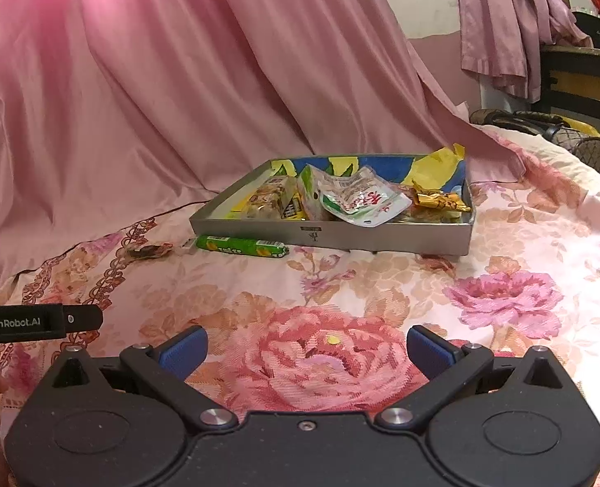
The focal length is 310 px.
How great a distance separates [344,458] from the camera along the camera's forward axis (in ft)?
0.145

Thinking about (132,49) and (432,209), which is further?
(132,49)

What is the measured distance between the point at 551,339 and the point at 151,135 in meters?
0.701

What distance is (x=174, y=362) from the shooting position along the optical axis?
0.094m

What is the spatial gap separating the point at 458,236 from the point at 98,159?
690 millimetres

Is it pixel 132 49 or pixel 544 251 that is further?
pixel 132 49

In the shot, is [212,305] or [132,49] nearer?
[212,305]

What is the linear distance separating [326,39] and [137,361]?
1.929 feet

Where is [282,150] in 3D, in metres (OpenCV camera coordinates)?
(-0.036, -0.193, 0.617)

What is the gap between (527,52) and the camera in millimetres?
519

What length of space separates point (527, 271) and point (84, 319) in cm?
38.1

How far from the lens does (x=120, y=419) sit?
4.8 centimetres

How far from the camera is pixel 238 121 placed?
575mm

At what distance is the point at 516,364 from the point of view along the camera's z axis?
7.0 cm

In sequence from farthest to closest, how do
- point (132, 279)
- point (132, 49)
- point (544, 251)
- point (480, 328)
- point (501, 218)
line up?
point (132, 49) > point (132, 279) > point (501, 218) > point (544, 251) > point (480, 328)

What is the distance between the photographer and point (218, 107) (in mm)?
551

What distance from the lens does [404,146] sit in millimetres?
537

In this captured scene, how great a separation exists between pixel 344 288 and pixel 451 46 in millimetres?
731

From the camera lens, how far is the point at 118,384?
7.3 centimetres

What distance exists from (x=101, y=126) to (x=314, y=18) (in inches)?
19.70

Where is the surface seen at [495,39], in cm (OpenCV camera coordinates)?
(47.8, -51.3, 52.0)

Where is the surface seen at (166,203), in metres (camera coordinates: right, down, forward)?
(-0.259, -0.079, 0.558)

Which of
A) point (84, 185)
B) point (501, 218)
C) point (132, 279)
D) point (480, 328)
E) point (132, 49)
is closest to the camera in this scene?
point (480, 328)
